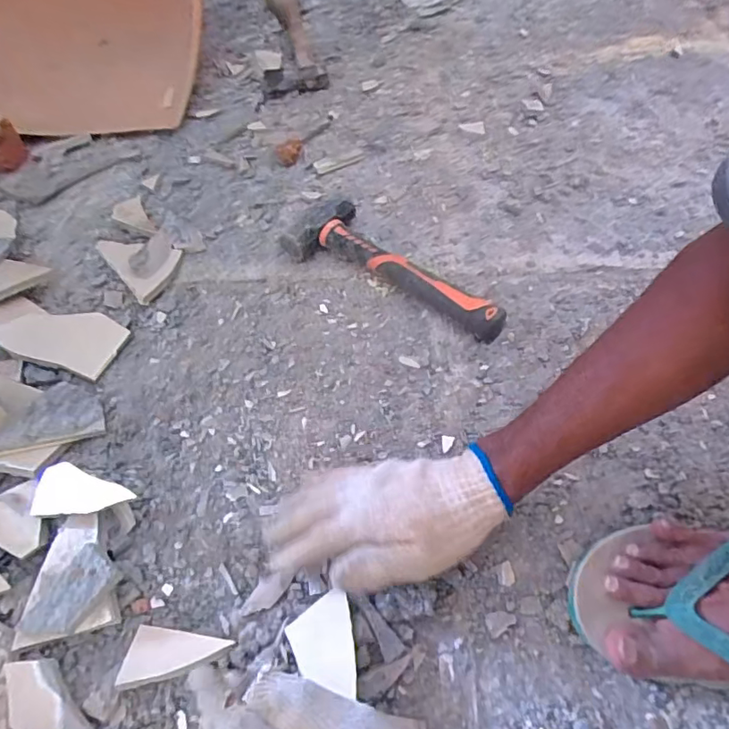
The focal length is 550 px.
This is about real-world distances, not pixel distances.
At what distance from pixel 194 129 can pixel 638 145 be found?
0.625 m

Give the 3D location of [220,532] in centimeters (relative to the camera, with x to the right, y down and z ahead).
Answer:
(-12.7, 14.8, 48.0)

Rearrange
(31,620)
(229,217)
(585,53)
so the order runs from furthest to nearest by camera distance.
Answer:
(585,53) > (229,217) > (31,620)

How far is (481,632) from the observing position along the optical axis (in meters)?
0.424

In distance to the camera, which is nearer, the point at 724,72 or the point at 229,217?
the point at 229,217

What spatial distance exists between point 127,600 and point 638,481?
0.447 meters

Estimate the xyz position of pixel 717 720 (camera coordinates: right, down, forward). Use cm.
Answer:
(24.7, 24.9, 38.2)

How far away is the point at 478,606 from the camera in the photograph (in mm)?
434

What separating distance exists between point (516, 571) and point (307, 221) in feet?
1.413

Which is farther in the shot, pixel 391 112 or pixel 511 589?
pixel 391 112

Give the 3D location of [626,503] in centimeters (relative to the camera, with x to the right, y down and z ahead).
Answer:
(22.7, 12.0, 47.4)

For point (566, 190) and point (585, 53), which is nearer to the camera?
point (566, 190)

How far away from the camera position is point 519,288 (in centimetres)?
62.4

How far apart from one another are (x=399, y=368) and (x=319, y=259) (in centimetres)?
17.8

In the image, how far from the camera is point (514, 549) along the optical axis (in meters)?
0.459

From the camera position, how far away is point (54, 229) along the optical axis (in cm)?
68.2

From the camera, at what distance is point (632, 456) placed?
49.9 centimetres

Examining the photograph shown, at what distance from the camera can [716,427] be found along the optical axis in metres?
0.510

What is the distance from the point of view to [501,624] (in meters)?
0.427

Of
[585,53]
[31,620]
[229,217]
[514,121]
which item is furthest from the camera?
[585,53]

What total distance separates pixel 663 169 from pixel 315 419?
0.579 meters

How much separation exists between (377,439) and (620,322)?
0.236m

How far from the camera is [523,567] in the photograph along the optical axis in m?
0.451
